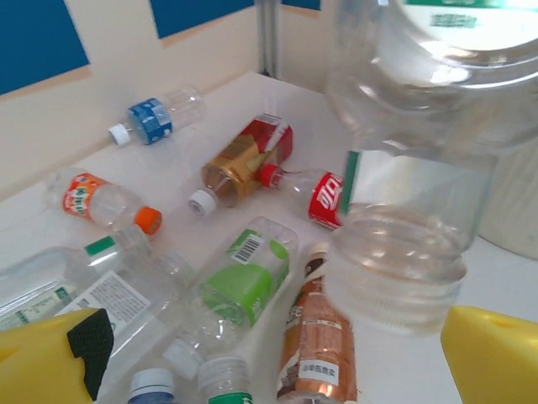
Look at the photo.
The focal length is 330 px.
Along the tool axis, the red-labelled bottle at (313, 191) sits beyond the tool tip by 11 inches.
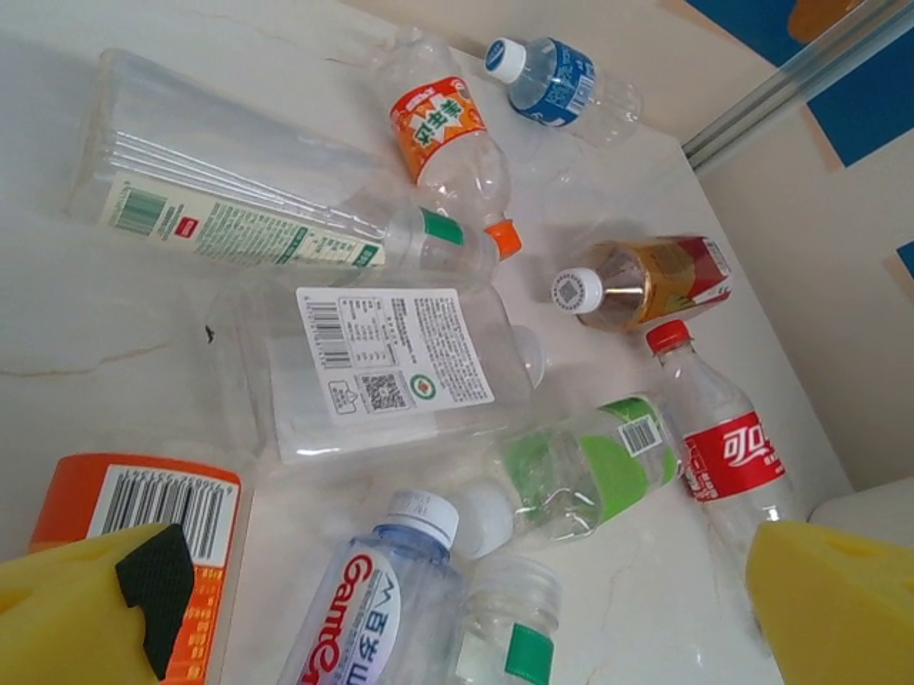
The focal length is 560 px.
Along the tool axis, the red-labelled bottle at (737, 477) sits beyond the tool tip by 9 inches.
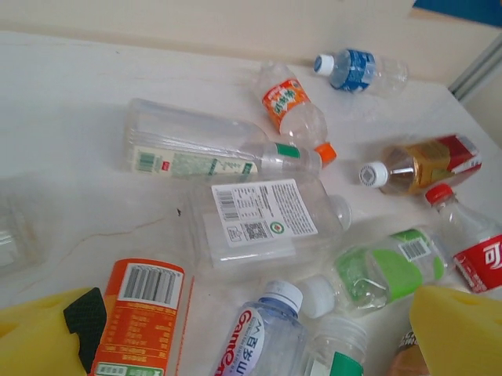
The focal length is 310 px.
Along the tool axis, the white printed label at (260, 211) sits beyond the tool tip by 6 inches.
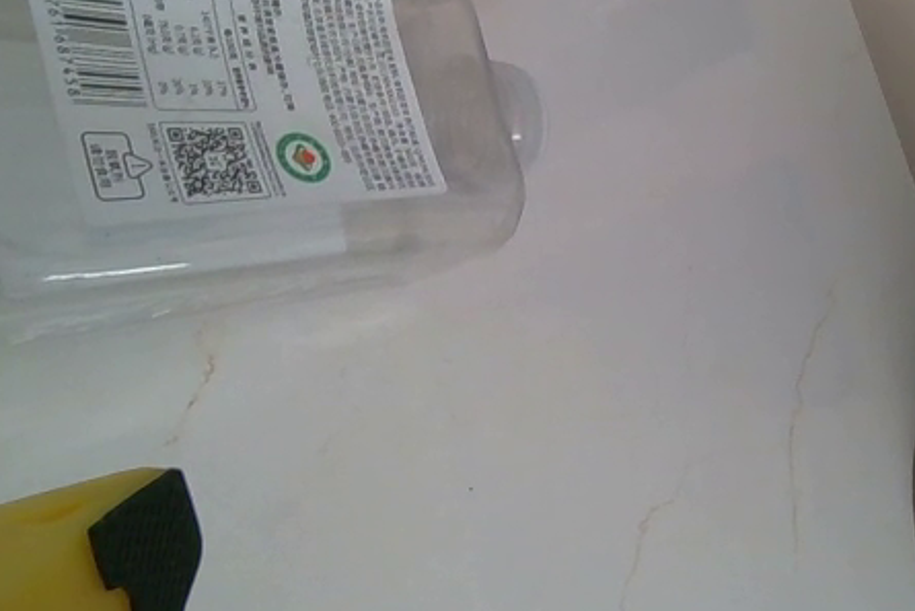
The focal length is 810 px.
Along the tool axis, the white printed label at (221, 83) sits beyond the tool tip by 4 inches.
